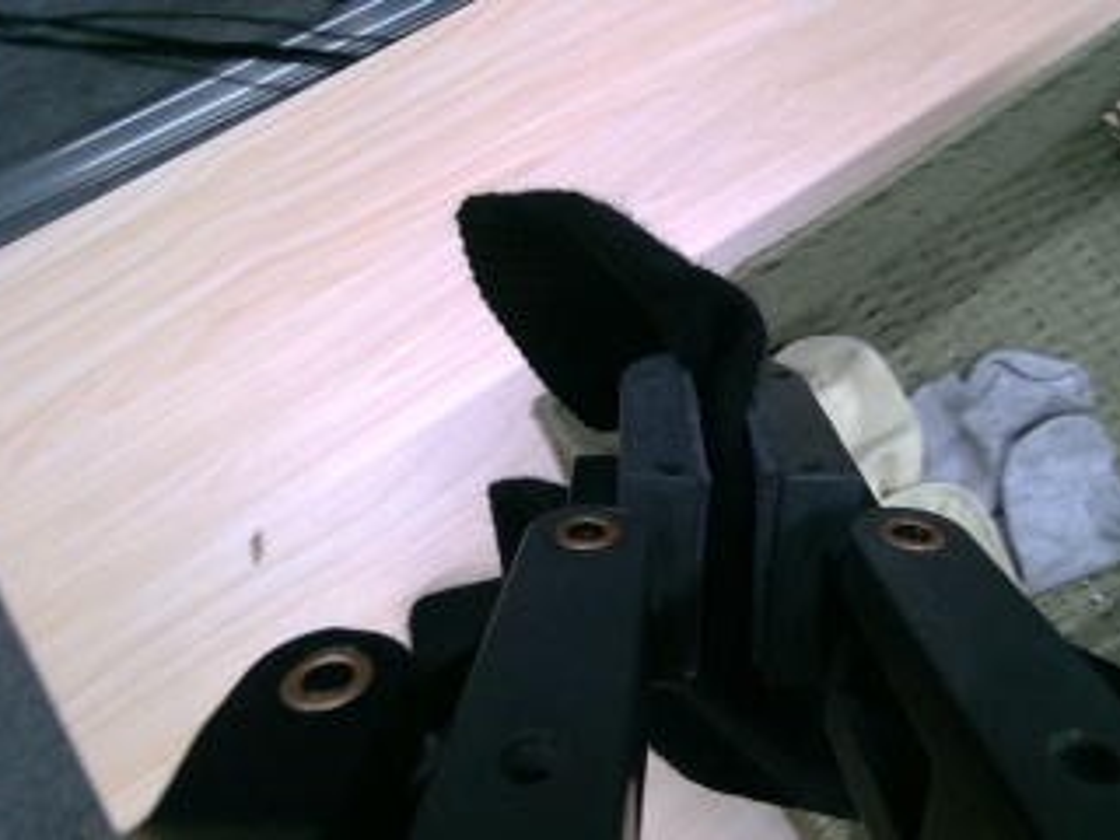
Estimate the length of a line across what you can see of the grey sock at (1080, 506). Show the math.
Physical size ≈ 7.8 cm
Edge pixels: (1048, 421), (1103, 565)
Size in the image = √((1103 − 1048)² + (565 − 421)²) = 154 px
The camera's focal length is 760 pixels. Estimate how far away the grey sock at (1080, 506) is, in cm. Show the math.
Depth = focal length × physical size / size in the image = 760 × 7.8 / 154 = 38.5 cm
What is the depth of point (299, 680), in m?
0.061
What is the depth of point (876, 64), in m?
0.465
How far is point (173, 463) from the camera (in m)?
0.383
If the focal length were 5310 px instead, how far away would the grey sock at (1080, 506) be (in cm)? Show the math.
Depth = focal length × physical size / size in the image = 5310 × 7.8 / 154 = 268.9 cm
